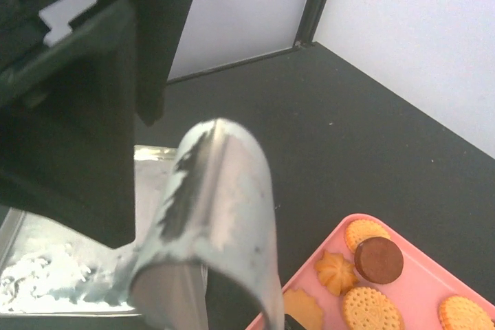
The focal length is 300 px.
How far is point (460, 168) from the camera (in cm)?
43.0
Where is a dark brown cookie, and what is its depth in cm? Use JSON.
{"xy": [377, 254], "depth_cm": 28.3}
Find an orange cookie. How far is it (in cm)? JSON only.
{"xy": [463, 315], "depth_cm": 27.0}
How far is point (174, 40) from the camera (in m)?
0.163
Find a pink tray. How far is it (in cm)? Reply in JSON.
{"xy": [416, 298], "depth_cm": 28.5}
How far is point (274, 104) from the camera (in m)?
0.469
